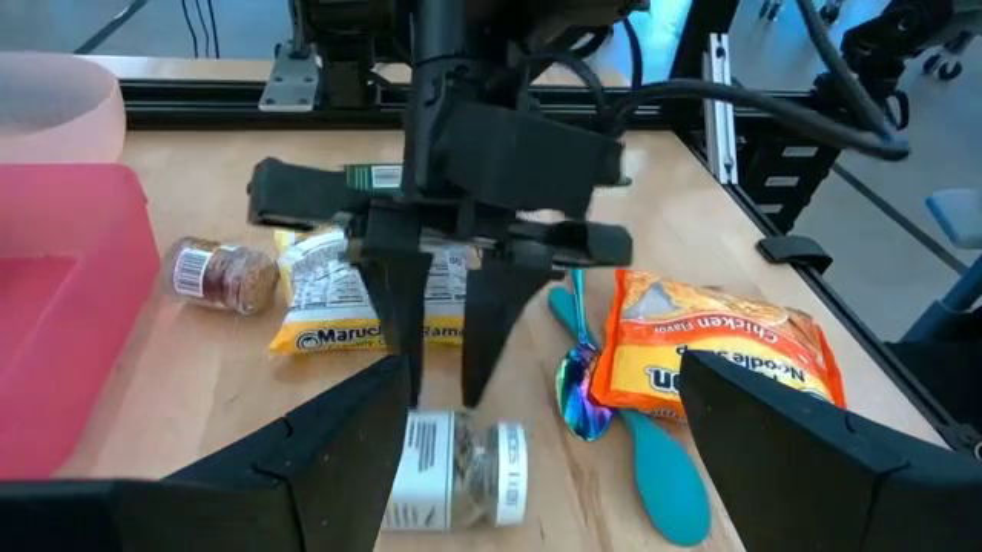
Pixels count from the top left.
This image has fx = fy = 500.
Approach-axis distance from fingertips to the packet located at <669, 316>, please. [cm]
18.2
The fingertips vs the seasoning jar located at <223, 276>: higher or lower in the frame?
lower
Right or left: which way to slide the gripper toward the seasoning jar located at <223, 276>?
left
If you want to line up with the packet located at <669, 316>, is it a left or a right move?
right
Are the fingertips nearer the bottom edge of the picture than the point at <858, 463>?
no
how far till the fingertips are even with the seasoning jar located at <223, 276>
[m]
0.181
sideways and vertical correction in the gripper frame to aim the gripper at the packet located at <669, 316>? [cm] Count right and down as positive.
(9.6, 6.9)
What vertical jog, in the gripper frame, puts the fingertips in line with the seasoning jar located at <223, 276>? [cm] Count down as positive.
4.3
